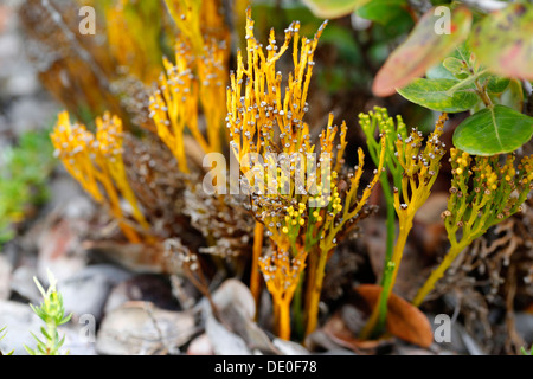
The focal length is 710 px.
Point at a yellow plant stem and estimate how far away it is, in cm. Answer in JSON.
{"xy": [396, 262], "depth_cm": 38.4}
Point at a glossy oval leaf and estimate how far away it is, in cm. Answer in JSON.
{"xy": [422, 50], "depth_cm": 31.6}
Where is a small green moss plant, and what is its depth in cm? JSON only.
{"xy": [50, 320], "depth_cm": 37.4}
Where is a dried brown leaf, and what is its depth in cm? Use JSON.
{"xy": [400, 316], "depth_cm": 40.9}
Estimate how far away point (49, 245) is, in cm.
52.1
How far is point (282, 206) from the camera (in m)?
0.356
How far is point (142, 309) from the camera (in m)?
0.437
